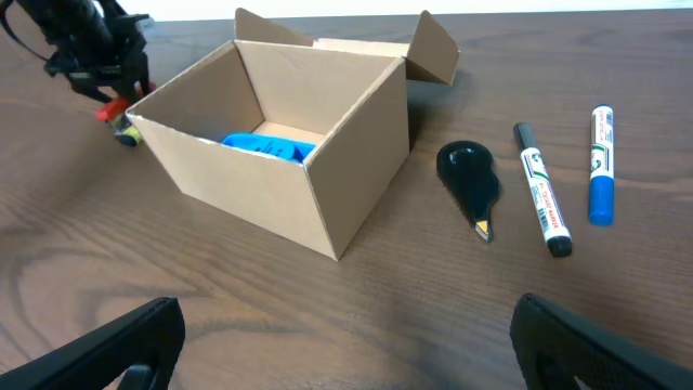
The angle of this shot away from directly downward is 45 degrees.
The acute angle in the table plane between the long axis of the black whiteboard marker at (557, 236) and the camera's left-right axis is 82 degrees.
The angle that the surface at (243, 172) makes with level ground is 89 degrees.
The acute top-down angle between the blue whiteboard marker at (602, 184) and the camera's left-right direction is 65 degrees.
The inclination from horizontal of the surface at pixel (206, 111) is 89 degrees.
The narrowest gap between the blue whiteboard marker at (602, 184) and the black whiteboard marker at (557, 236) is 0.021 m.
